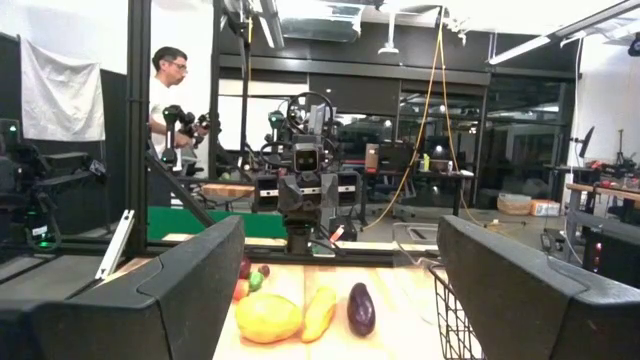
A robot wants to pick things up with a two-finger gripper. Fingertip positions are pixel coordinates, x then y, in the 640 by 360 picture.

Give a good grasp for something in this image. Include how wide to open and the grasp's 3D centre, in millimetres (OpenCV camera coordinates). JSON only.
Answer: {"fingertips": [[340, 312], [378, 316]], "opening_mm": 60, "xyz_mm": [68, 220, 519]}

